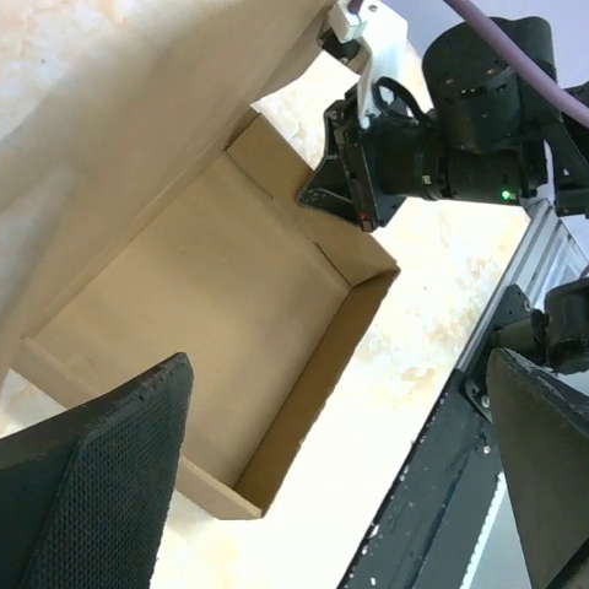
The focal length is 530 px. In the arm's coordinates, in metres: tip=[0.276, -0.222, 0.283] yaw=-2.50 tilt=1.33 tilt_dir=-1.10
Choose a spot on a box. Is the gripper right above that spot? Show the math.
Box: pixel (244, 285)
Spot straight below the gripper: (101, 453)
Gap right in the image: about 0.091 m
Gap up in the image: about 0.147 m
Image right, in the arm's axes = (cos(yaw), sin(yaw)) = (cos(-2.50), sin(-2.50)) = (-0.801, -0.598)
Image up, in the arm's axes = (-sin(yaw), cos(yaw)) = (0.598, -0.801)
Move = gap right * image right + gap up * image up = 0.091 * (-0.801, -0.598) + 0.147 * (0.598, -0.801) = (0.015, -0.172) m
Goal = tip + move = (0.276, -0.222) + (0.015, -0.172) = (0.291, -0.394) m
Distance to move = sqrt(0.015^2 + (-0.172)^2) = 0.173 m
Lined up (within 0.02 m)? 0.173 >= 0.02, so no
